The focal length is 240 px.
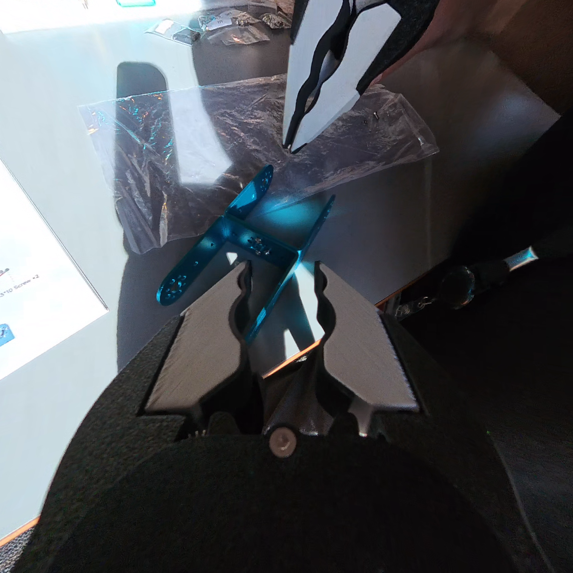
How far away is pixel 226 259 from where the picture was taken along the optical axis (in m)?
0.167

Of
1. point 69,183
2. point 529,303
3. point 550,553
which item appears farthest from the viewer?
point 69,183

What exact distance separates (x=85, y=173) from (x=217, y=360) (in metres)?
0.203

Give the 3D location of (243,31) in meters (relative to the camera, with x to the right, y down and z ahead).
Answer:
(-0.055, -0.328, 0.309)

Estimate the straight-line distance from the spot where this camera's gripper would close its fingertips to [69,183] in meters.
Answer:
0.174

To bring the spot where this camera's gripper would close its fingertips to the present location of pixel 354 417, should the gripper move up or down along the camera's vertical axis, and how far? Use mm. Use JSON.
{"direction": "down", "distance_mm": 47}

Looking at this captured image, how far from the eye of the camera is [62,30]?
0.863ft

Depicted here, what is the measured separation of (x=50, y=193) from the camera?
17.2cm

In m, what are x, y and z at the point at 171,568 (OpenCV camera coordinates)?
(-0.018, 0.043, 0.037)

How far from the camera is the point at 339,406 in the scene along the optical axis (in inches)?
2.81

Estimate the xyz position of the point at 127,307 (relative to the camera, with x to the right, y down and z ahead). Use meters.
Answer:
(-0.095, 0.013, 0.145)

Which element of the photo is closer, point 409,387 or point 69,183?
point 409,387

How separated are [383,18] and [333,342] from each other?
0.205 m

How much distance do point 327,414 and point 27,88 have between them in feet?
1.206

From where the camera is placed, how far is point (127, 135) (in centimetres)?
20.7

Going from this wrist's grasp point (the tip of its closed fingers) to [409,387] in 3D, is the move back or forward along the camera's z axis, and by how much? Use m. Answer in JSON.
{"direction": "back", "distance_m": 0.086}

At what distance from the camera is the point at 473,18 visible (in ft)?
0.706

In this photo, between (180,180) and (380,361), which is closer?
(380,361)

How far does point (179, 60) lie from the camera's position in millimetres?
266

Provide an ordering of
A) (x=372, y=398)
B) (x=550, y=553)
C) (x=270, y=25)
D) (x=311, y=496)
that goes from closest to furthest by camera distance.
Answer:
(x=311, y=496)
(x=372, y=398)
(x=550, y=553)
(x=270, y=25)

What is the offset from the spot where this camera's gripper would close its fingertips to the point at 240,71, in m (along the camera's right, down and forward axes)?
(-0.052, -0.227, 0.117)

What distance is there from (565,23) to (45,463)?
0.619 metres

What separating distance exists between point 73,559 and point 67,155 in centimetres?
25.2

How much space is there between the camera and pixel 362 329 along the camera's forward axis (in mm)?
86

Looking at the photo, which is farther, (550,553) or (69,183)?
(69,183)

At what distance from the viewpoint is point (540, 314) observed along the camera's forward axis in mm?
127

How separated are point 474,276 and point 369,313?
11.7 cm
